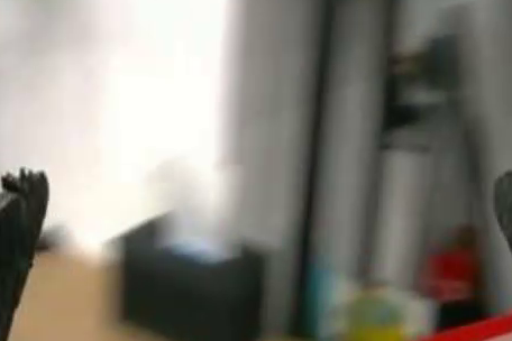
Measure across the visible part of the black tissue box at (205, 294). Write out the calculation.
True size ≈ 19.9 cm
Opposite edges: (121, 266), (261, 313)
Size in pixels = √((261 − 121)² + (313 − 266)²) = 148 px
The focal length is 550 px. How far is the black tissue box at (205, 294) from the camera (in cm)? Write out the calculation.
Distance = focal length × true size ÷ size in pixels = 550 × 19.9 ÷ 148 = 74.0 cm
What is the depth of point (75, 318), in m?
0.796
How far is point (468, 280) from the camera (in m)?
2.741
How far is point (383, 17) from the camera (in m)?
1.313
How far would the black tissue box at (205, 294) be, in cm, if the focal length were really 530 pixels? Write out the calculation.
Distance = focal length × true size ÷ size in pixels = 530 × 19.9 ÷ 148 = 71.3 cm
